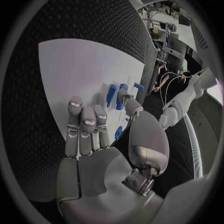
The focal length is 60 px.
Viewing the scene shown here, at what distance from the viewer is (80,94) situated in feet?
0.336

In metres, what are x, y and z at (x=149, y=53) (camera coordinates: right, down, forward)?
(0.238, -0.282, 0.271)

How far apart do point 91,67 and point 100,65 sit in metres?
0.019

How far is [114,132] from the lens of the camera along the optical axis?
321mm

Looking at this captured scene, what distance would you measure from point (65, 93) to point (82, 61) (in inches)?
1.89

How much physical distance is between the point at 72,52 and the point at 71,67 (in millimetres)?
18

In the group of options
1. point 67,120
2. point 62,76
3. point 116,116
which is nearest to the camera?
point 62,76

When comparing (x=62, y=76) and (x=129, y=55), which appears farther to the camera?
(x=129, y=55)

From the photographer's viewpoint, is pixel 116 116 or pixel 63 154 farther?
pixel 116 116

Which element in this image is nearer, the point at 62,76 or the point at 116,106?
the point at 62,76

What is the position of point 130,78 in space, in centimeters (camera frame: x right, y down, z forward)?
(7.2, -9.4, 20.4)

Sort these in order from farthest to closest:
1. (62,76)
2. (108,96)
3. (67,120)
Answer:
(108,96) > (67,120) > (62,76)

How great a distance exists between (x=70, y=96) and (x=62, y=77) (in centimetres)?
2.9

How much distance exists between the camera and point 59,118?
0.087m

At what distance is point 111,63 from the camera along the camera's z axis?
0.404 ft

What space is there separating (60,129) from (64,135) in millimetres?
14

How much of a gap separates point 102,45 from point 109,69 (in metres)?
0.045

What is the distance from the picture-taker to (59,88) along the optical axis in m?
0.071

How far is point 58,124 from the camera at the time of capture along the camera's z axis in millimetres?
89

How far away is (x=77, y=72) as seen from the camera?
82 millimetres

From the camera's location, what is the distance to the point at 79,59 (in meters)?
0.075

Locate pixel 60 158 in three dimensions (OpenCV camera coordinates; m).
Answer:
(-0.135, 0.102, 0.120)

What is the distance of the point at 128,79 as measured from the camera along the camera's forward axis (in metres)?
0.201
